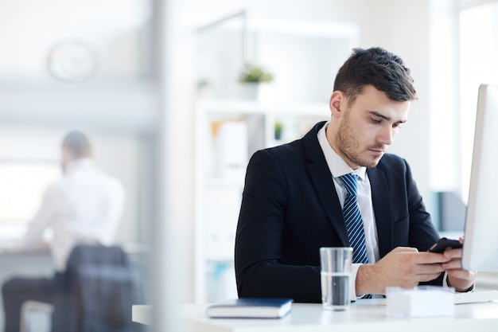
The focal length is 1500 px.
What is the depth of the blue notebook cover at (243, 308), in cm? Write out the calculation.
Edge pixels: (205, 308), (291, 308)
Real size ≈ 19.3 cm
Apparent size = 291 − 205 = 86 px
Depth = focal length × real size ÷ apparent size = 1500 × 19.3 ÷ 86 = 336.6 cm
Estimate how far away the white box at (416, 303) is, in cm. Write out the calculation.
Edge pixels: (386, 303), (454, 301)
Real size ≈ 15.9 cm
Apparent size = √((454 − 386)² + (303 − 301)²) = 68 px
Depth = focal length × real size ÷ apparent size = 1500 × 15.9 ÷ 68 = 350.7 cm
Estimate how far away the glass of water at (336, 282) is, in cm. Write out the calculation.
Edge pixels: (336, 247), (336, 310)
Real size ≈ 14.7 cm
Apparent size = 310 − 247 = 63 px
Depth = focal length × real size ÷ apparent size = 1500 × 14.7 ÷ 63 = 350.0 cm
